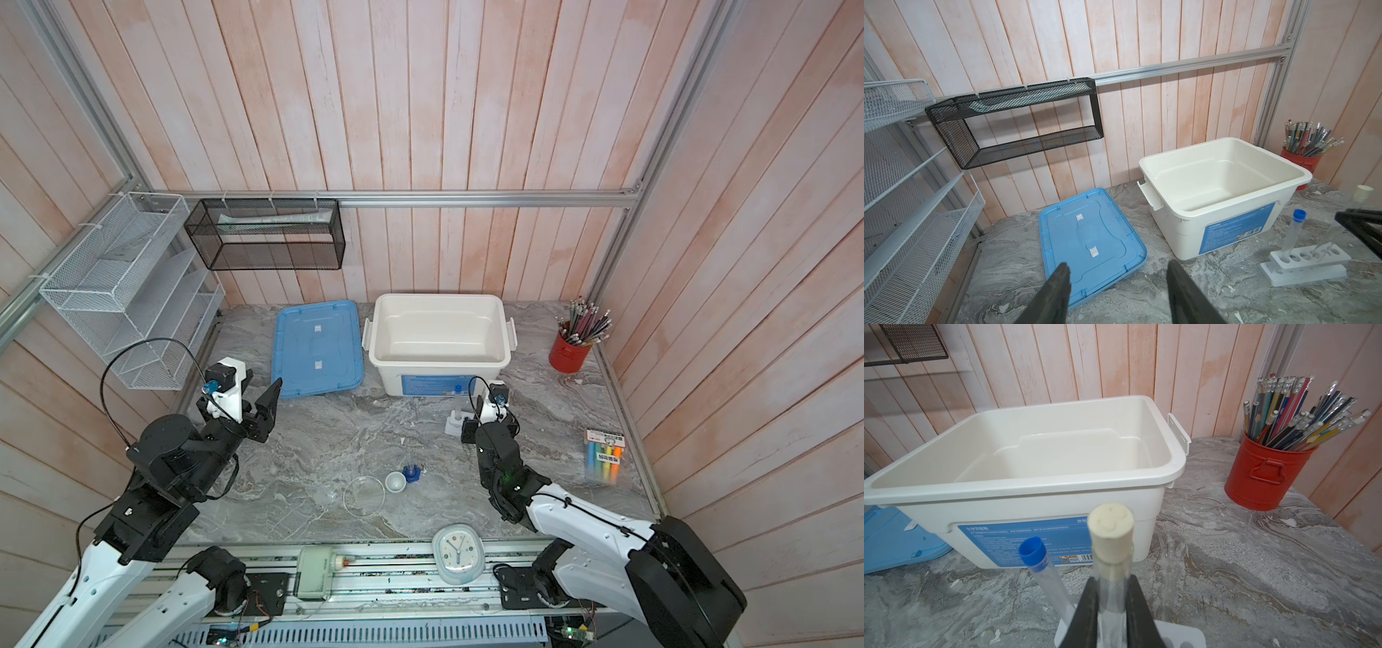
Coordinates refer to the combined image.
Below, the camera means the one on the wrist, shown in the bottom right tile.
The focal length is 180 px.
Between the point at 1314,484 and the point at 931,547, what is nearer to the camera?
the point at 931,547

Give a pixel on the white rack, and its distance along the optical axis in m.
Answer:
(1181, 635), 0.169 m

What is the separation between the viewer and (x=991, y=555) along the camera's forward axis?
0.250m

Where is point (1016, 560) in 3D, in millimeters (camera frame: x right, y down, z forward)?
(-133, 104, 257)

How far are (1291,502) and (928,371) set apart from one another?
84.4 centimetres

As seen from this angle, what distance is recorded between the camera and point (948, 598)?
0.262m

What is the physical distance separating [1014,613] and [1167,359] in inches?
21.99

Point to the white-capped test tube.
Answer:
(1111,526)

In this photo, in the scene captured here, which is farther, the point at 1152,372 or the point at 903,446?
the point at 903,446

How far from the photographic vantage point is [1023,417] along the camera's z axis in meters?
0.346

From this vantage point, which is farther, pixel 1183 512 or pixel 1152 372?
pixel 1152 372

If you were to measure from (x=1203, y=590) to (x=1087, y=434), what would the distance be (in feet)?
1.006

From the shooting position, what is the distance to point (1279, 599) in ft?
0.742

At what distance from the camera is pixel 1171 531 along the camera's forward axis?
0.312 m

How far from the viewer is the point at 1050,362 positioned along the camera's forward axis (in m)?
0.442

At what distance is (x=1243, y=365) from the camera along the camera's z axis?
454 millimetres

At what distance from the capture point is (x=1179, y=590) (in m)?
0.243

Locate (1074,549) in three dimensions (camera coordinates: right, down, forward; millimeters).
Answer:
(-49, 83, 240)

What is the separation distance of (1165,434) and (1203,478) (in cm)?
25.9

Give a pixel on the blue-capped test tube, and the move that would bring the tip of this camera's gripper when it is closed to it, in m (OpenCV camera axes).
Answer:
[1042, 571], offset (-0.044, 0.005, 0.026)
